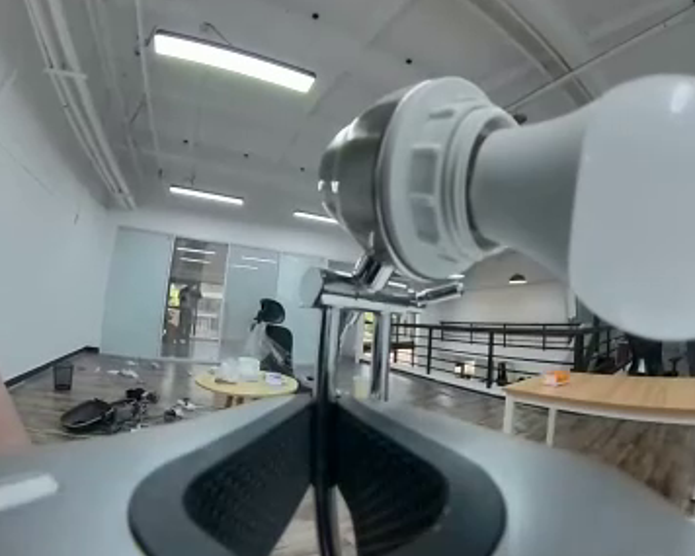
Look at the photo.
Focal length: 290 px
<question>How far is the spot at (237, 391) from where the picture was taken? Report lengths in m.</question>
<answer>About 1.395 meters</answer>
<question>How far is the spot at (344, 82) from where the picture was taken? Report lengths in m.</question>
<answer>About 2.818 meters</answer>
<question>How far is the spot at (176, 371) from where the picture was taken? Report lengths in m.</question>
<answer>About 3.831 meters</answer>
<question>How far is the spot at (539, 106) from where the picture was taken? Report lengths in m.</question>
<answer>About 2.652 meters</answer>
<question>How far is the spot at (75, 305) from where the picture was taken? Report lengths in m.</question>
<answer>About 3.433 meters</answer>
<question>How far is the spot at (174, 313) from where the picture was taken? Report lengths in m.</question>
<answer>About 4.745 meters</answer>
